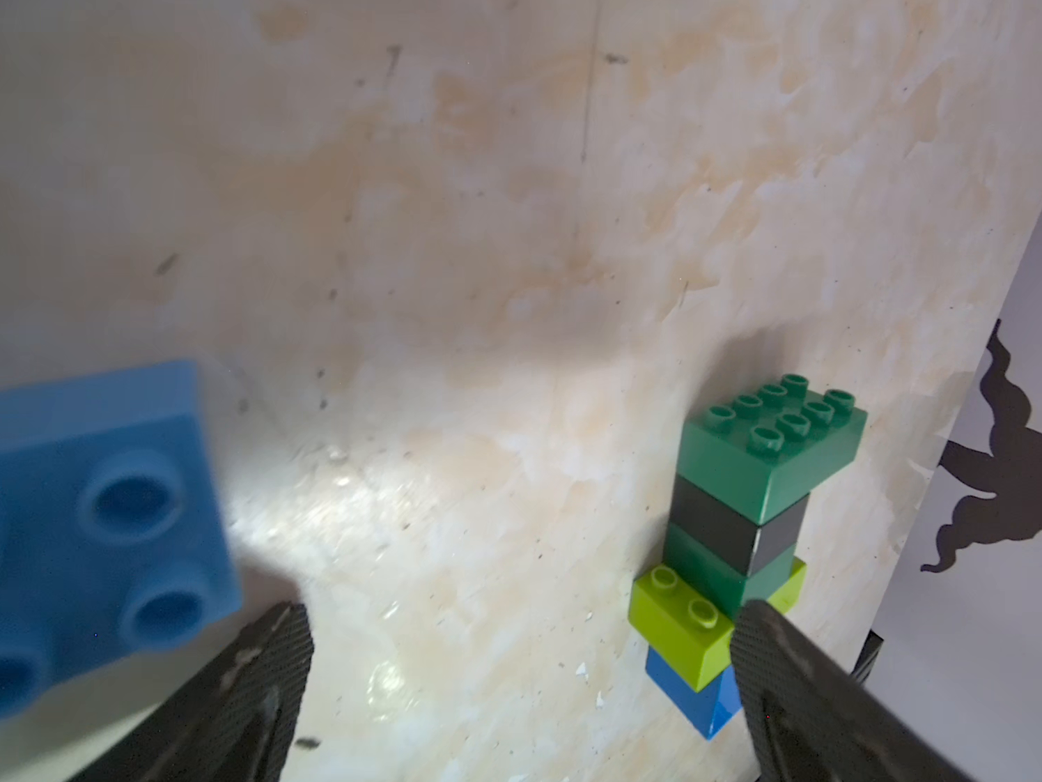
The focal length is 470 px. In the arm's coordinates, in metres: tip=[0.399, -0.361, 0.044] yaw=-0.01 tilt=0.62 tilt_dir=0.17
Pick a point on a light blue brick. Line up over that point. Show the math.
Light blue brick: pixel (23, 545)
Going straight down, the gripper lands at: (452, 551)
Gap right in the picture ≈ -0.061 m
Gap up in the picture ≈ 0.044 m
Picture right, in the arm's axes = (cos(yaw), sin(yaw)) = (cos(-0.01), sin(-0.01)) = (1.000, -0.010)
Picture up, in the arm's axes = (-sin(yaw), cos(yaw)) = (0.010, 1.000)
Move = gap right * picture right + gap up * picture up = -0.061 * (1.000, -0.010) + 0.044 * (0.010, 1.000) = (-0.061, 0.045) m
Target = tip + move = (0.399, -0.361) + (-0.061, 0.045) = (0.338, -0.316) m
Length of the move = sqrt((-0.061)^2 + 0.045^2) = 0.076 m
Lined up to begin with (within 0.02 m)? 0.076 >= 0.02, so no
